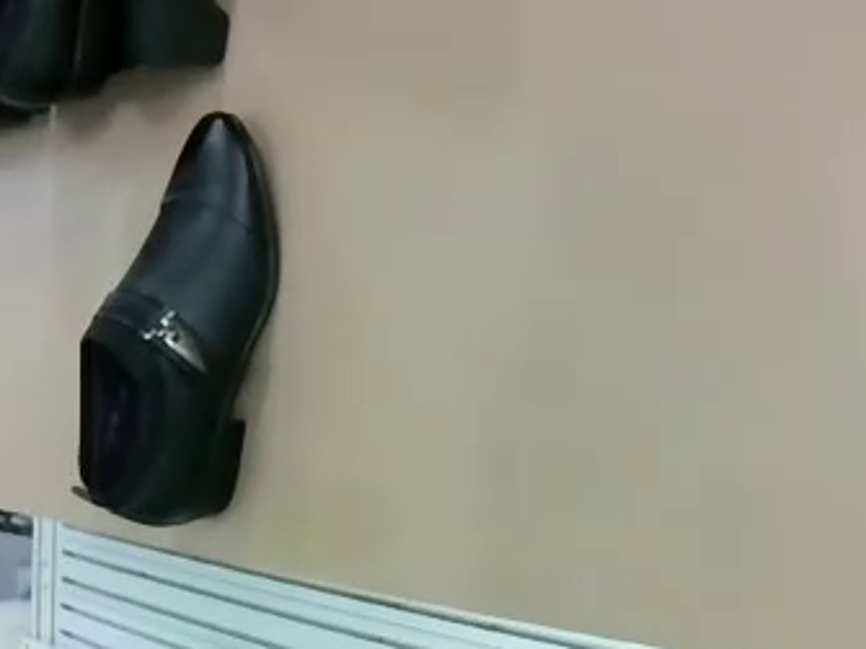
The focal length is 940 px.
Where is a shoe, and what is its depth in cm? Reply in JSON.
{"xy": [166, 347], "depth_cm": 55.0}
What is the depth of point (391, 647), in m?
0.721
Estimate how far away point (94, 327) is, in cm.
56.1
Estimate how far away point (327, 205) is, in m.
0.569
